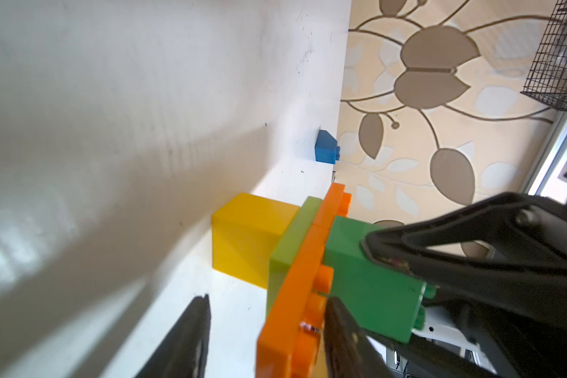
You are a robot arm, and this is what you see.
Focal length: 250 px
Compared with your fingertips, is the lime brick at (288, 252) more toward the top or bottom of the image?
top
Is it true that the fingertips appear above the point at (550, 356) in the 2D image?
yes
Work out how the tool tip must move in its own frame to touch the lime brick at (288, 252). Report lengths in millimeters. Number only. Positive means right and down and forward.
8, -14, 14
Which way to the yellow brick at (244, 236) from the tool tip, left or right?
left
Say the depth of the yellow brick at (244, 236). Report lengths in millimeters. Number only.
121
